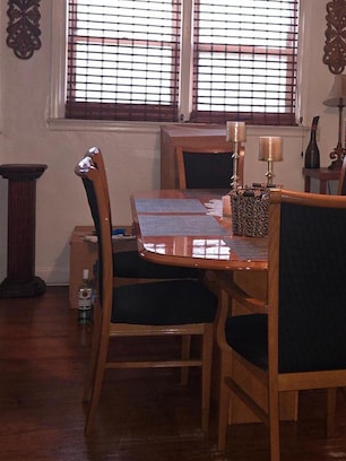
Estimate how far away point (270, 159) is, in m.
2.52
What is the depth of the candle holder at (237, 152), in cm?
290.9
